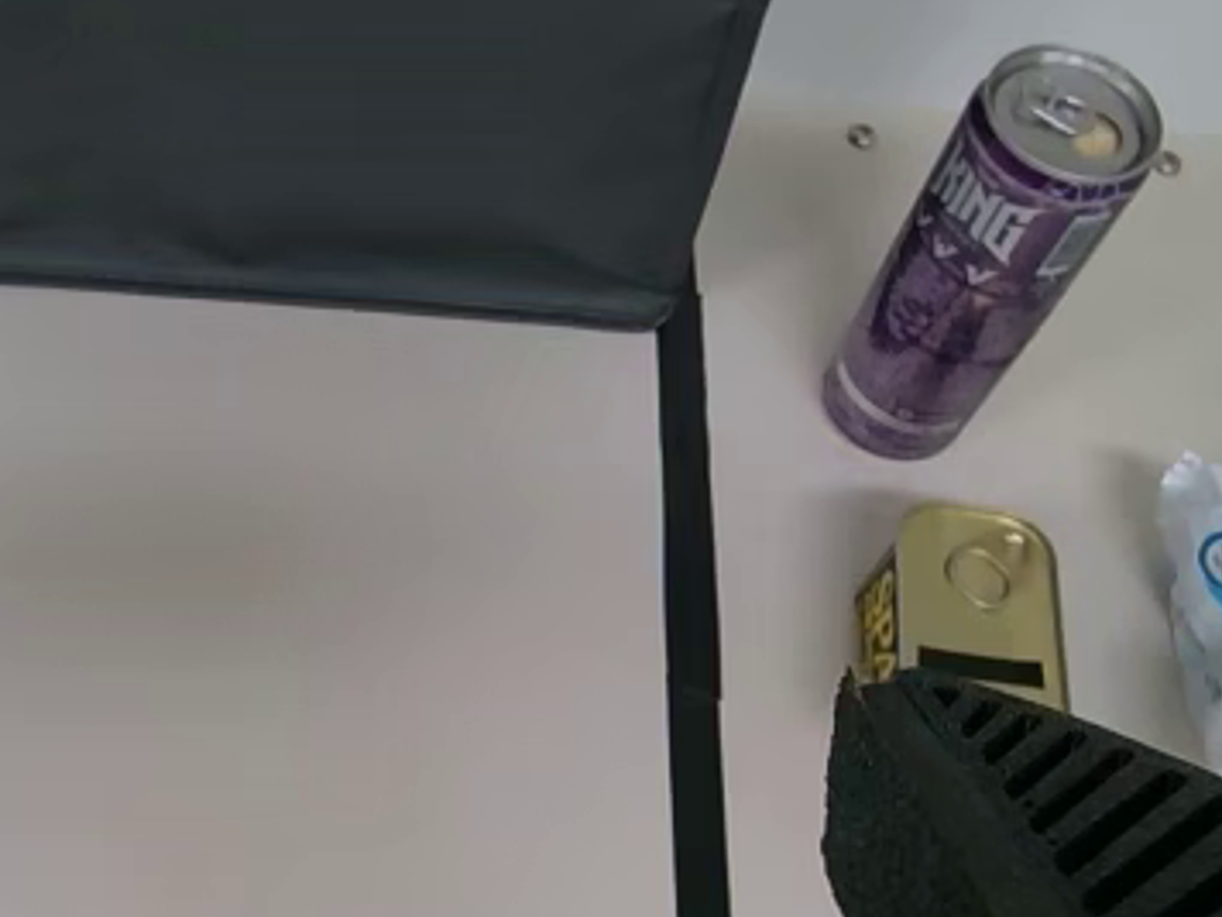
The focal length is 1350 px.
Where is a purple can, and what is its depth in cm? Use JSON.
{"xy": [1055, 145], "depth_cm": 39.3}
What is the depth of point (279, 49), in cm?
43.0
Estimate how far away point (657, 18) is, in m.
0.42
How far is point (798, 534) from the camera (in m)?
0.51
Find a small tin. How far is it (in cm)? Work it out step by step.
Position in the image: (962, 595)
Endpoints: (865, 587), (1059, 614)
Size in pixels = √((1059 − 865)² + (614 − 587)²) = 196 px
Physical size ≈ 6.3 cm
Distance from the camera = focal length × physical size / size in pixels = 1350 × 6.3 / 196 = 43.4 cm
